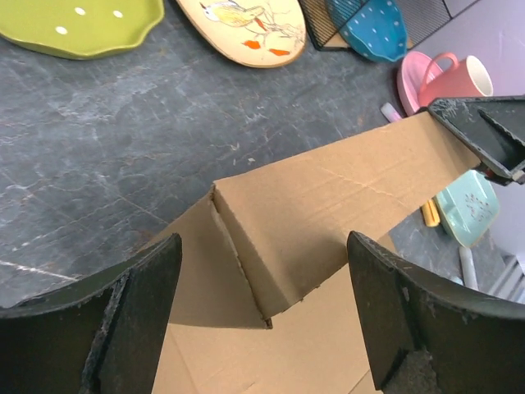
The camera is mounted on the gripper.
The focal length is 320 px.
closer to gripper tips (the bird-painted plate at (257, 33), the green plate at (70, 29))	the green plate
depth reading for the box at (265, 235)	5.5 inches
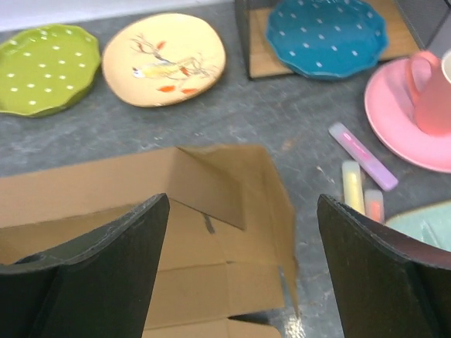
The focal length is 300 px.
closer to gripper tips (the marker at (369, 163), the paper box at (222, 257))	the paper box
